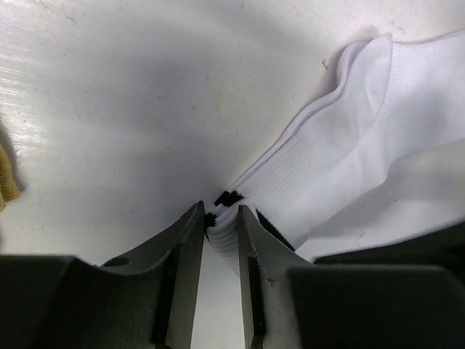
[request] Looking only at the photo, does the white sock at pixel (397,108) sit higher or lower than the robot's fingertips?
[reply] higher
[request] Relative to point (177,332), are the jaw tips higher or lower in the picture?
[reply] higher
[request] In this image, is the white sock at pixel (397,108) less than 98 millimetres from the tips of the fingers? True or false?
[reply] false
